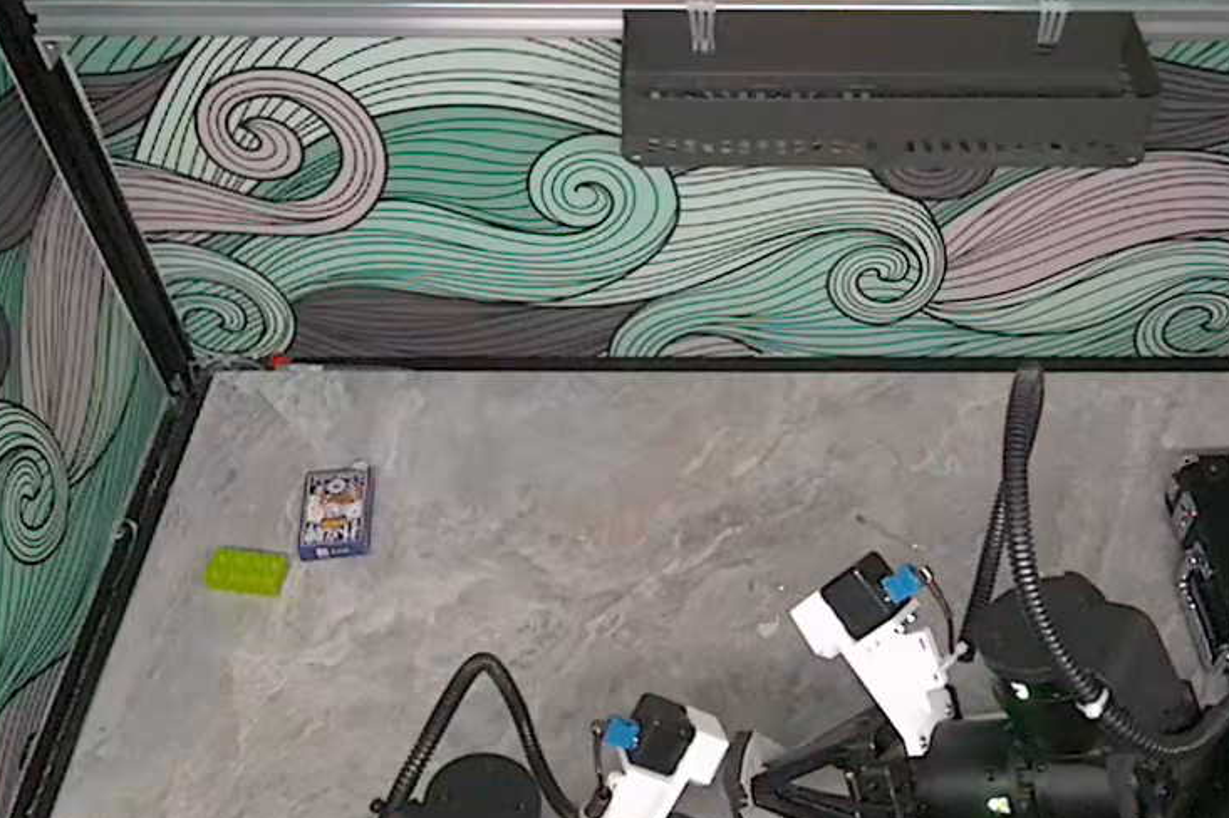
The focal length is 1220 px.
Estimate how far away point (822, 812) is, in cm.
62.1
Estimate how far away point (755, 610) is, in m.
1.050
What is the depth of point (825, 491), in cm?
114.1
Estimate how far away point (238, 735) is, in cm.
97.0
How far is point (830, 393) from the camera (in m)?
1.222
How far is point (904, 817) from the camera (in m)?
0.560
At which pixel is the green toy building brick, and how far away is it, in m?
(227, 572), 1.054 m
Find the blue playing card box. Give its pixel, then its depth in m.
(336, 500), 1.105 m
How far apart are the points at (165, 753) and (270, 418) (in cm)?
36.0
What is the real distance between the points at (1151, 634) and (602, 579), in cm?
64.1
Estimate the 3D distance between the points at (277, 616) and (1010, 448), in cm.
75.5
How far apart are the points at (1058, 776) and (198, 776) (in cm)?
69.5
